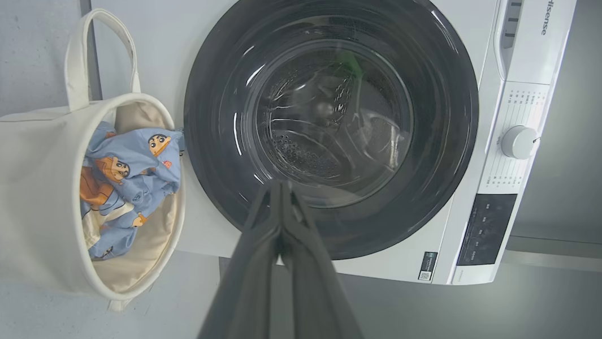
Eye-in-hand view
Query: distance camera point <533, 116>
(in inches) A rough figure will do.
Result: 21 inches
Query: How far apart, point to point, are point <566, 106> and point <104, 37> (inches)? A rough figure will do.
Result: 61 inches
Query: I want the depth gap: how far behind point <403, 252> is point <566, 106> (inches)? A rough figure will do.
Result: 19 inches
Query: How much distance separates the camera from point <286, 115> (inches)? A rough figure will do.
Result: 22 inches
